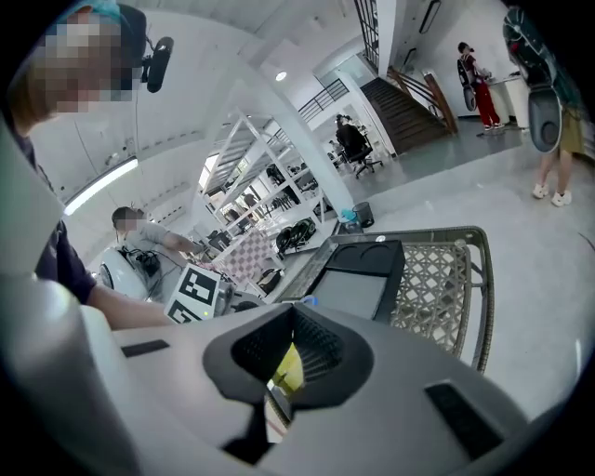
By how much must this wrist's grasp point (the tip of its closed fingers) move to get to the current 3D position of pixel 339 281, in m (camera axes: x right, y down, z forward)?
(0.121, 0.067, 0.248)

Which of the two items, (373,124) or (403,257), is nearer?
(403,257)

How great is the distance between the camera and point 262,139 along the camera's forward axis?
1.238 metres

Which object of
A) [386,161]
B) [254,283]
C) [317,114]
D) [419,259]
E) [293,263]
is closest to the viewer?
[419,259]

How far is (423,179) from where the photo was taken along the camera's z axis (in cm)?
120.2

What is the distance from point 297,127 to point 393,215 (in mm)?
1571

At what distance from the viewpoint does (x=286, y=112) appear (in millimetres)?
1315

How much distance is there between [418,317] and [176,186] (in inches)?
189.15

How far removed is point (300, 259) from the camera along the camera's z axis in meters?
2.100

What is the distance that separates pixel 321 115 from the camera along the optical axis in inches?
210.44

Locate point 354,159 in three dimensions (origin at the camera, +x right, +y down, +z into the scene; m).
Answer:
(1.158, -1.532, 2.502)

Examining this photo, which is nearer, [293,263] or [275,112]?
[275,112]

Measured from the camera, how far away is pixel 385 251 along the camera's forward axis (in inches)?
12.50

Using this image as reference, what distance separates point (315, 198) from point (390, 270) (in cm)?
175.2

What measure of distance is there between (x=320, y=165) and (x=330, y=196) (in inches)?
16.43

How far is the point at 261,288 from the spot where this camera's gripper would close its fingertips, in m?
1.940

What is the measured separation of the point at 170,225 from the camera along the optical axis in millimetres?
4006

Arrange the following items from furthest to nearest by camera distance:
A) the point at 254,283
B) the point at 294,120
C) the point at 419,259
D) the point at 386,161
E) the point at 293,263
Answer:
the point at 386,161 → the point at 293,263 → the point at 254,283 → the point at 294,120 → the point at 419,259

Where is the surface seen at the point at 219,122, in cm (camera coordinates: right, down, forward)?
(-132.1, -195.3, 184.5)

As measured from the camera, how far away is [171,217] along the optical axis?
4051mm

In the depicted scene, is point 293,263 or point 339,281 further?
point 293,263

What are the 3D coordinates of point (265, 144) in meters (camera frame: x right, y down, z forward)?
(-0.314, -0.915, 1.249)

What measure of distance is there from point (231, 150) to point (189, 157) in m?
1.840

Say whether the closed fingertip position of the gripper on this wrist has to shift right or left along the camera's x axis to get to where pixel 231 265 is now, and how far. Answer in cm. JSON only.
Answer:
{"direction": "left", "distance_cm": 78.2}

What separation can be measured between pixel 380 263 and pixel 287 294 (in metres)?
0.367

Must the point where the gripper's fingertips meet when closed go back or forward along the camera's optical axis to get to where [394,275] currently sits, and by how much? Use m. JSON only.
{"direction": "forward", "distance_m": 0.164}

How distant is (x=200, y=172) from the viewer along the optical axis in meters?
3.046
